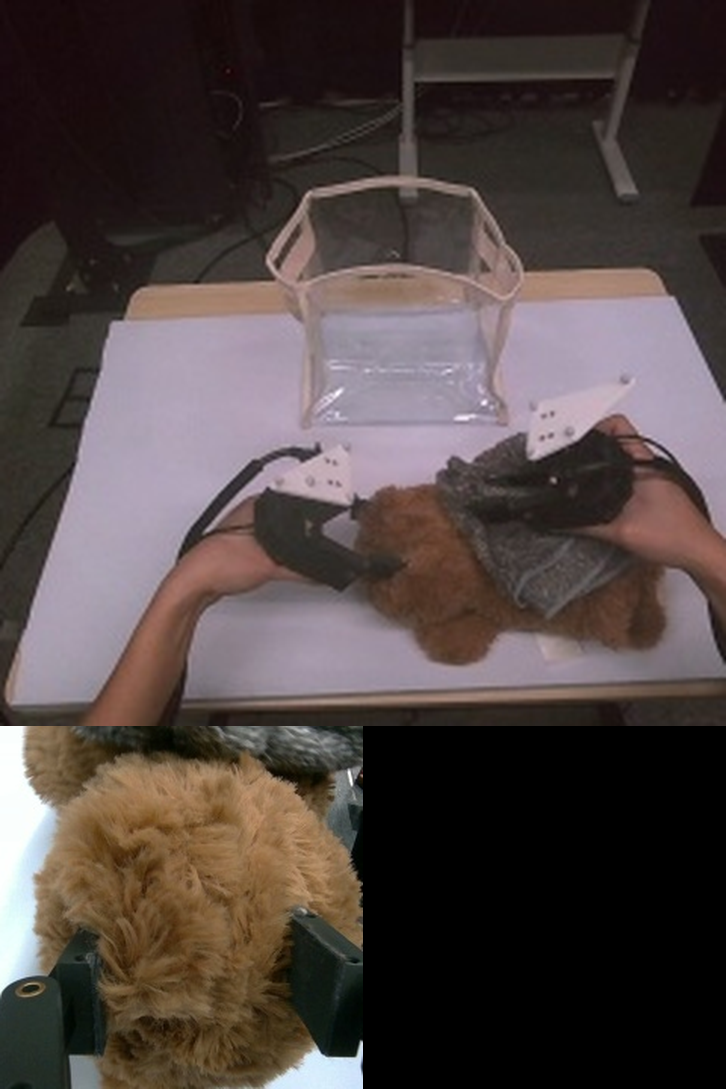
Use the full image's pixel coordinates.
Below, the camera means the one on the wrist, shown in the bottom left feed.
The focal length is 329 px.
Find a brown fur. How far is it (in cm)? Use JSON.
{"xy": [191, 877], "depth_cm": 8.0}
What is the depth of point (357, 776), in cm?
140.6
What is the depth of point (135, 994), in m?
0.078
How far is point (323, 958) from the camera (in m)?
0.074
